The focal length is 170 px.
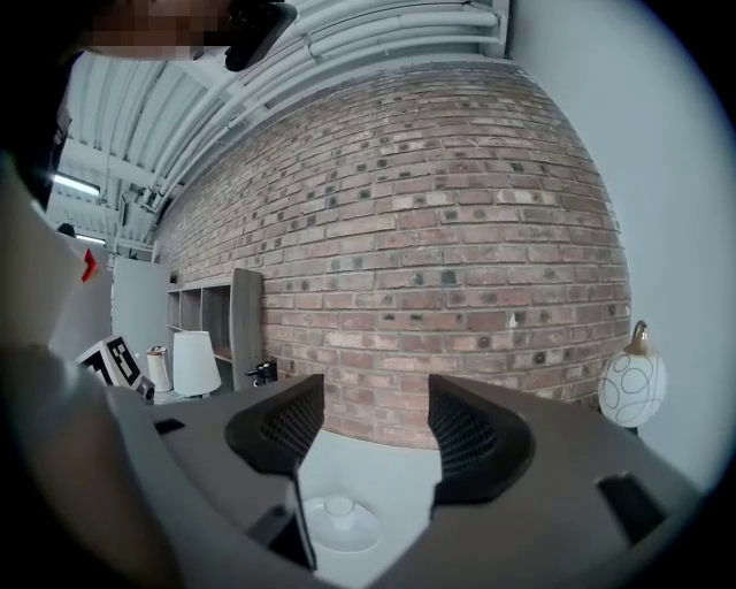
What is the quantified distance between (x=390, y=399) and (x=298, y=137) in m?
1.201

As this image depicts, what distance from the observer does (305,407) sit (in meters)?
0.074

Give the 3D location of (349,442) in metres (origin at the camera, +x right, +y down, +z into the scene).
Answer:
(-0.076, 0.488, 0.460)

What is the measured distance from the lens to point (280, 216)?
63.7cm

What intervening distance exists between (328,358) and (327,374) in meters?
0.056

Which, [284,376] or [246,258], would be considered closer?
[284,376]

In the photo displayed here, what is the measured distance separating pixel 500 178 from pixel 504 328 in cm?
45.1

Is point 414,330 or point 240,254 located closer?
point 414,330

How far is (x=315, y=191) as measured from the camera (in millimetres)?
592

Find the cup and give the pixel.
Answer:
(339, 506)

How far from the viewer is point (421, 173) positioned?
481mm

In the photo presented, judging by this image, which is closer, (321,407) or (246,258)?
(321,407)

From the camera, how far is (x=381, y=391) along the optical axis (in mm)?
472

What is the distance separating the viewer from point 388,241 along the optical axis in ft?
1.632

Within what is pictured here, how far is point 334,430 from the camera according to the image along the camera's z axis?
50.4 centimetres

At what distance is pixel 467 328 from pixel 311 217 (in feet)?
2.042

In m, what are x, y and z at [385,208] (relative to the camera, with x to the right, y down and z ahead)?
(0.041, -0.260, 0.506)

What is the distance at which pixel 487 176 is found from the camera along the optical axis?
42.1cm
